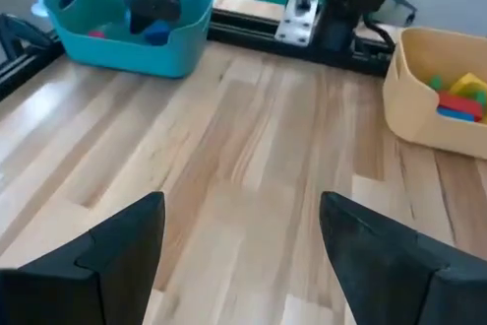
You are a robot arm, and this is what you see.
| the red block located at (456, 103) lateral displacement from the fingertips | 0.268 metres to the right. |
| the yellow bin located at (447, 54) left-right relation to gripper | Right. |
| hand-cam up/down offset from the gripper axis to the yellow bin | 0.036 metres up. |
